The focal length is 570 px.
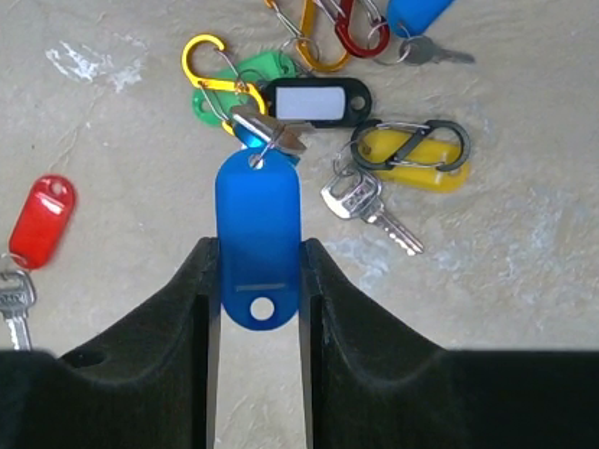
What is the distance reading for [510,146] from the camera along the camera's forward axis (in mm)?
253

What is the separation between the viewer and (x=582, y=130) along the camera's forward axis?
0.251 m

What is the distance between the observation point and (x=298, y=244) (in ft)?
0.489

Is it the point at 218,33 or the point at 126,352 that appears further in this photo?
the point at 218,33

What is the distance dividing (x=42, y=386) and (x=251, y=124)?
0.114 metres

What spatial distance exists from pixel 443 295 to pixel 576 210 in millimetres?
70

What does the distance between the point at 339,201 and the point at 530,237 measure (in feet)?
0.287

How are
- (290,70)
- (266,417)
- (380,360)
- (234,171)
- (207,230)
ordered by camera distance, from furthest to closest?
1. (266,417)
2. (207,230)
3. (290,70)
4. (234,171)
5. (380,360)

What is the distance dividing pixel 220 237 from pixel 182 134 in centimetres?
12.2

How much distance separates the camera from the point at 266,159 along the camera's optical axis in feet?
0.474

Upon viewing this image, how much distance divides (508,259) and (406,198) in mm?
55

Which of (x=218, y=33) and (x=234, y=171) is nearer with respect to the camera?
(x=234, y=171)

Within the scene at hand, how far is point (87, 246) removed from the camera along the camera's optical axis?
0.884ft

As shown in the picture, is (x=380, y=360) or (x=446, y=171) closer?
(x=380, y=360)

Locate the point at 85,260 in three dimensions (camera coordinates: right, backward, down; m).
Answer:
(-0.104, -0.271, 0.017)

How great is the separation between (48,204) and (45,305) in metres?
0.053

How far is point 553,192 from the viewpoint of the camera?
0.257 m

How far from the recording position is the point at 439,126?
0.807 feet

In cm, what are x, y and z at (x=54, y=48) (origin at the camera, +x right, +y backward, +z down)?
(-11.3, -24.9, -8.1)

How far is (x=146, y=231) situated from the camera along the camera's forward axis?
0.876 feet

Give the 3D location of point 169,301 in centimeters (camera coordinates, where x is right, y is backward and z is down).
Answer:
(-2.3, -9.9, 1.3)

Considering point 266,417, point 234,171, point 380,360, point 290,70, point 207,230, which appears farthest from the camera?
point 266,417

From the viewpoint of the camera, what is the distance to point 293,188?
0.147 meters
